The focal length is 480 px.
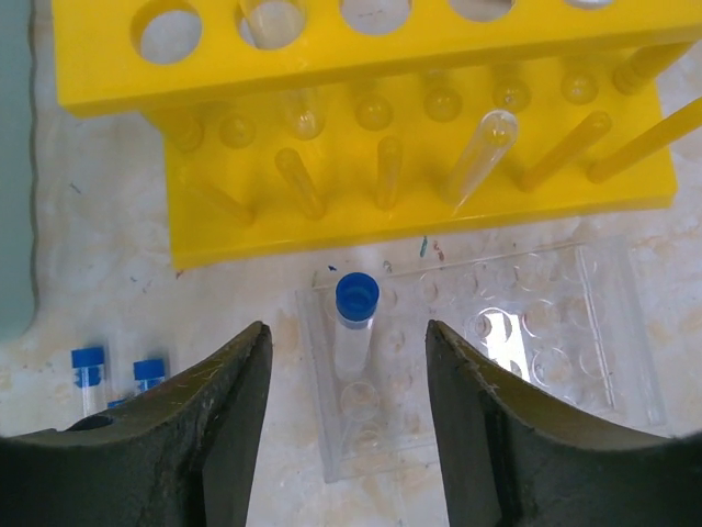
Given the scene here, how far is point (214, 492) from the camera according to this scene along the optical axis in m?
0.089

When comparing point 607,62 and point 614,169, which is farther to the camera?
point 607,62

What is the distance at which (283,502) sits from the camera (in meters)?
0.212

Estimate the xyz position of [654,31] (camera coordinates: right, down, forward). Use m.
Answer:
(0.090, -0.069, 0.138)

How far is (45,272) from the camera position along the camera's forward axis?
9.04 inches

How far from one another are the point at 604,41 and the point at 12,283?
246 millimetres

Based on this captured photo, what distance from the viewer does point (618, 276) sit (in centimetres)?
21.7

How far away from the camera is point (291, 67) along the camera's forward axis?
14.1cm

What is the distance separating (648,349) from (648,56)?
12.6 cm

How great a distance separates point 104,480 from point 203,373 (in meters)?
0.050

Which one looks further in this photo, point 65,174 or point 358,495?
point 65,174

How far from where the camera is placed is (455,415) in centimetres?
10.7

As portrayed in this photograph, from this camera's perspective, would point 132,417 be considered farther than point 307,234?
No

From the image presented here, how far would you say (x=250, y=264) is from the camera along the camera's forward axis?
226 millimetres

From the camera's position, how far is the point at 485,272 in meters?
0.220

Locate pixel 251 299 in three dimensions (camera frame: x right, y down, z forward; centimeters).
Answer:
(-4.6, 1.7, 22.4)

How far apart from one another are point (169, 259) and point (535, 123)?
18.2 centimetres

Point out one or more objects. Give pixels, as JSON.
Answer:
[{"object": "upright tube", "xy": [355, 328]}]
